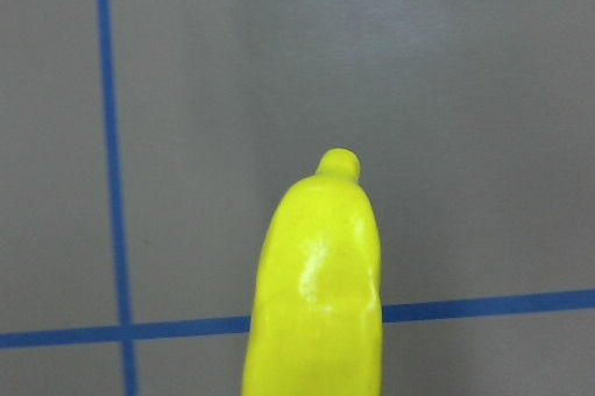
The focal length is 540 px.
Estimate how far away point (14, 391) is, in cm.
37.6
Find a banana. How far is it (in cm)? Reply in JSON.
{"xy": [313, 369], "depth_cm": 12.5}
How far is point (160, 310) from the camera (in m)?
0.36
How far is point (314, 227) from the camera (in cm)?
14.3
